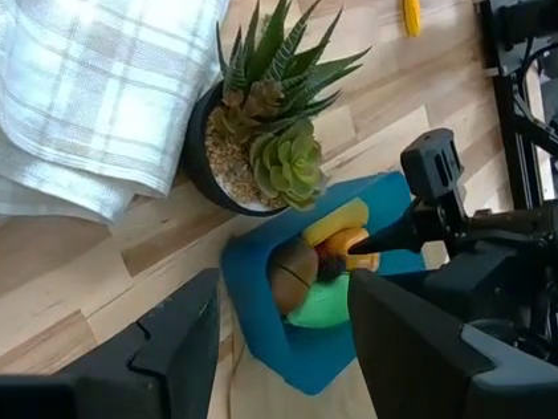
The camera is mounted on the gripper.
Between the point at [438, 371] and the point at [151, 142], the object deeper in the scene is the point at [151, 142].
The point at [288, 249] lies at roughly 13.4 inches from the camera.
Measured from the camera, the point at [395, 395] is 3.2 inches away.
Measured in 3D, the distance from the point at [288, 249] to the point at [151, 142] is 5.4 inches.
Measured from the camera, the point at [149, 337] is 2.6 inches away.
